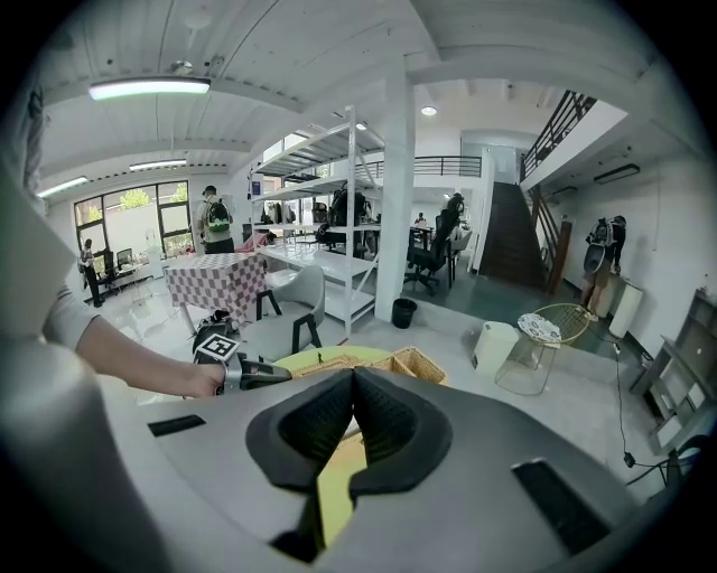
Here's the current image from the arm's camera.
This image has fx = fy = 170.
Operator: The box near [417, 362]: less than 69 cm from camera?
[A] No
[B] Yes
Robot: B
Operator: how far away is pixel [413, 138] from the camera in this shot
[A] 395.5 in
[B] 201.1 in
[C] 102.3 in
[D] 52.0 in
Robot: D
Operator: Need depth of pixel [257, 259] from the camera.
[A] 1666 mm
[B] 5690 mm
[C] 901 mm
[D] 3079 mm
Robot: A
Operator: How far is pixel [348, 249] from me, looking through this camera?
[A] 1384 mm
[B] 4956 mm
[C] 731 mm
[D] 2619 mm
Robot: A
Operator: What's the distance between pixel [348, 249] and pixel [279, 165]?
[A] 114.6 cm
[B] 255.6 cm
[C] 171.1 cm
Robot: C
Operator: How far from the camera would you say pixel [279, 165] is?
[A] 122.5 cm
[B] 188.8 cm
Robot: B
